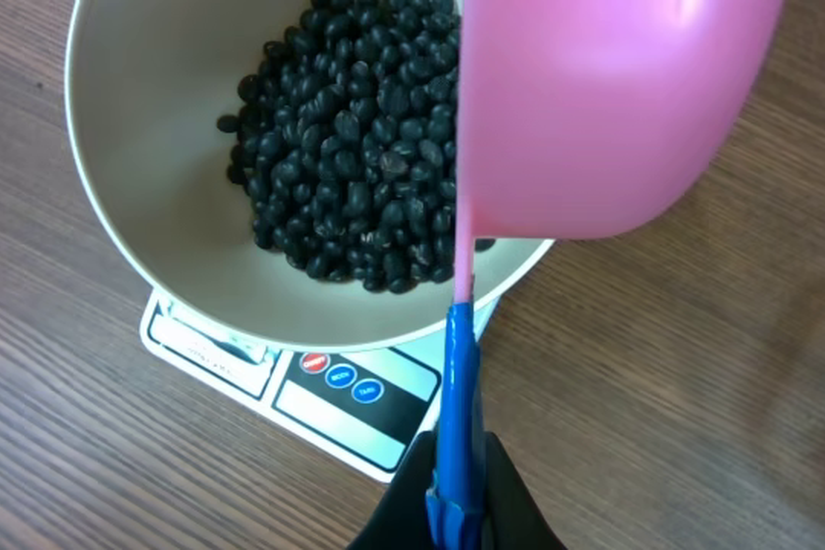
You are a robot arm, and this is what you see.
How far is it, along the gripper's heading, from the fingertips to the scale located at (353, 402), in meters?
around 0.111 meters
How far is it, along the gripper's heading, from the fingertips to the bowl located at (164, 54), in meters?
around 0.123 meters
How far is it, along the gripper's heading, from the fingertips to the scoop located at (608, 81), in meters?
around 0.011 meters
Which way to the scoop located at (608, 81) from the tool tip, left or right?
right
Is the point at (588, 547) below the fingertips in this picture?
yes
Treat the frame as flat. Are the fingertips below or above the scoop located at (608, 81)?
below
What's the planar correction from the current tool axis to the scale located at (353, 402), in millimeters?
left 49 millimeters, down 77 millimeters
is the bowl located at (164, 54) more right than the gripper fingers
no
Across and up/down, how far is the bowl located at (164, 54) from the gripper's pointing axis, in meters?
left 0.108 meters, up 0.070 meters
